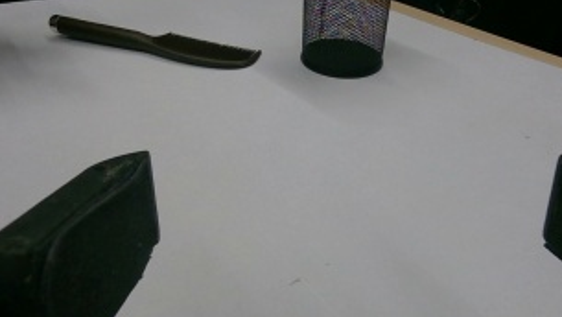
Prompt: Estimate the distance from the camera to the spot at pixel (161, 35).
[A] 421 mm [B] 96 mm [C] 881 mm [D] 202 mm
Response: A

Prompt: Which would the camera see as farther away: the spot at pixel (229, 312) or the spot at pixel (24, 183)?
[A] the spot at pixel (229, 312) [B] the spot at pixel (24, 183)
Response: B

Prompt: Tell me whether the spot at pixel (297, 187) is closer to the camera than the spot at pixel (8, 82).
[A] Yes [B] No
Response: A

Prompt: Please determine how far apart the spot at pixel (297, 187) and the spot at pixel (157, 146) are.
[A] 61 mm [B] 21 mm [C] 36 mm [D] 106 mm
Response: D

Prompt: I'd like the distance from the camera to the spot at pixel (83, 140).
[A] 419 mm [B] 294 mm
Response: B

Prompt: Checking: how far is the spot at pixel (157, 146) from my camera right now?
[A] 288 mm [B] 193 mm
Response: A

Prompt: Any idea how far the spot at pixel (161, 35) is from the spot at pixel (83, 140)?
[A] 172 mm [B] 102 mm
Response: A

